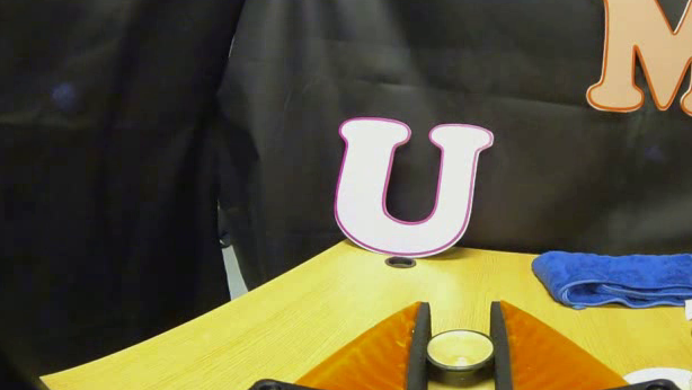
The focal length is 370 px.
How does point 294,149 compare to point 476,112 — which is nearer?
point 476,112

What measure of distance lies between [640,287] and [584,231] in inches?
8.85

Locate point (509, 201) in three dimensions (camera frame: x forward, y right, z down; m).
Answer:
(0.637, 0.309, 0.019)

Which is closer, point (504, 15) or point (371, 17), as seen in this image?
point (504, 15)

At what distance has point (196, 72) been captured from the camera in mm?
791

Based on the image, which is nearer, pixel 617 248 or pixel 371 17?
pixel 617 248

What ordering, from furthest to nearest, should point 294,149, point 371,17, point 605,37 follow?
point 294,149 > point 371,17 > point 605,37

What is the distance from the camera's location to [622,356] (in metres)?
0.270

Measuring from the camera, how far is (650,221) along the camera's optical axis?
514 mm

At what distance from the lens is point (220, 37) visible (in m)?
0.797

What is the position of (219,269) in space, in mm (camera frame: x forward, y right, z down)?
(929, -357, 234)

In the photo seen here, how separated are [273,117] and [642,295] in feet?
2.655

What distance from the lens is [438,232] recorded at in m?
0.648

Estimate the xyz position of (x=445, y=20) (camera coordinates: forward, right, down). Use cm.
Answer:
(61.6, 17.9, -39.1)

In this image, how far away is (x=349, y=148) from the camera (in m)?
0.722

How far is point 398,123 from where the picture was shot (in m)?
0.694

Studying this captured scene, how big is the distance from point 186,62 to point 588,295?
37.98 inches

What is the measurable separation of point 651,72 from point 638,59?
41 mm

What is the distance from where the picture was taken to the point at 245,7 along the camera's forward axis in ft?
2.559

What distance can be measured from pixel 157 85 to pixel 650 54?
1.058 meters

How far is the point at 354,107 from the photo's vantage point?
724 mm

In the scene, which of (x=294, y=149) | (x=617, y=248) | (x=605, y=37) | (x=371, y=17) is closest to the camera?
(x=605, y=37)

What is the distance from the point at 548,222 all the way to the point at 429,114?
33.8 centimetres
